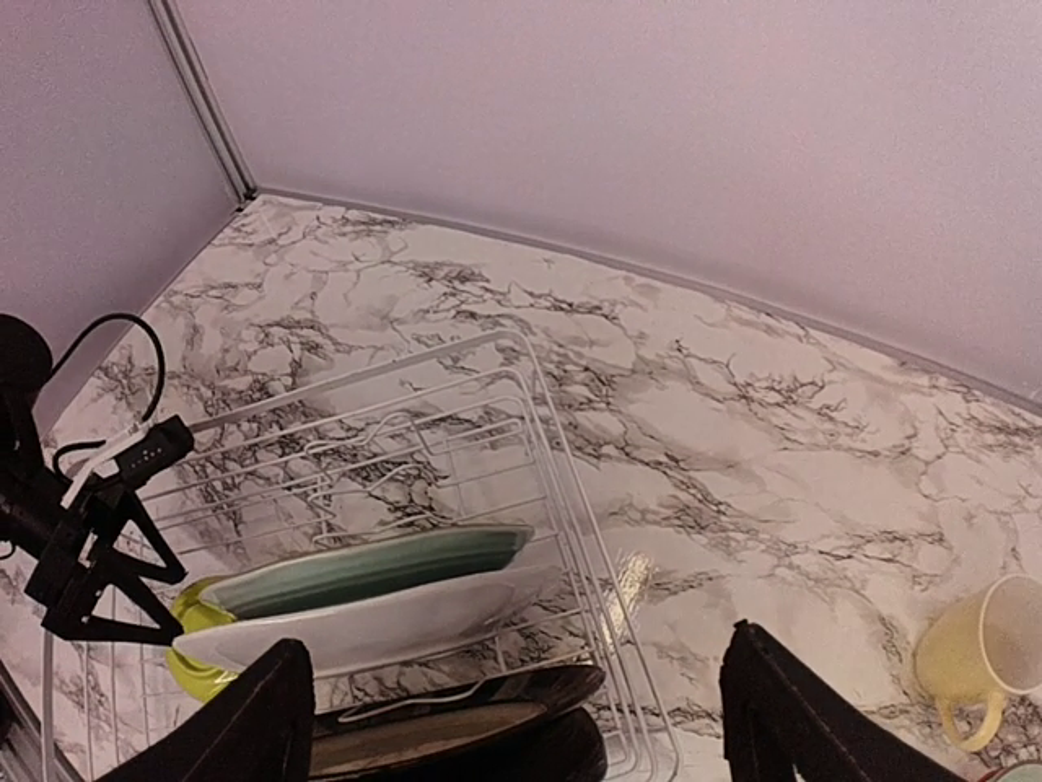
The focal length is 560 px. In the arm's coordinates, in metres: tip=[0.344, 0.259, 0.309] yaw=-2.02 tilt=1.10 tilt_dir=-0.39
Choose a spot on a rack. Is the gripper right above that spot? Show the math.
Rack: pixel (443, 435)
Going straight down, the gripper lands at: (545, 712)
Gap right in the picture ≈ -0.088 m
Gap up in the picture ≈ 0.241 m
Picture right, in the arm's axes = (cos(yaw), sin(yaw)) = (cos(-2.02), sin(-2.02)) = (-0.434, -0.901)
Picture up, in the arm's axes = (-sin(yaw), cos(yaw)) = (0.901, -0.434)
Move = gap right × picture right + gap up × picture up = -0.088 × (-0.434, -0.901) + 0.241 × (0.901, -0.434) = (0.255, -0.025) m
Goal = tip + move = (0.344, 0.259) + (0.255, -0.025) = (0.599, 0.234) m
Distance to move = √(0.255² + (-0.025)²) = 0.256 m
Lined up (within 0.02 m)? 0.256 ≥ 0.02, so no
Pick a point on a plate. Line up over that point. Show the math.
Plate: pixel (337, 577)
Going straight down, the gripper lands at: (545, 712)
Gap right in the picture ≈ -0.083 m
Gap up in the picture ≈ 0.052 m
Picture right, in the arm's axes = (cos(yaw), sin(yaw)) = (cos(-2.02), sin(-2.02)) = (-0.434, -0.901)
Picture up, in the arm's axes = (-sin(yaw), cos(yaw)) = (0.901, -0.434)
Move = gap right × picture right + gap up × picture up = -0.083 × (-0.434, -0.901) + 0.052 × (0.901, -0.434) = (0.083, 0.052) m
Goal = tip + move = (0.344, 0.259) + (0.083, 0.052) = (0.427, 0.311) m
Distance to move = √(0.083² + 0.052²) = 0.098 m
Already lined up (within 0.02 m)? 0.098 ≥ 0.02, so no
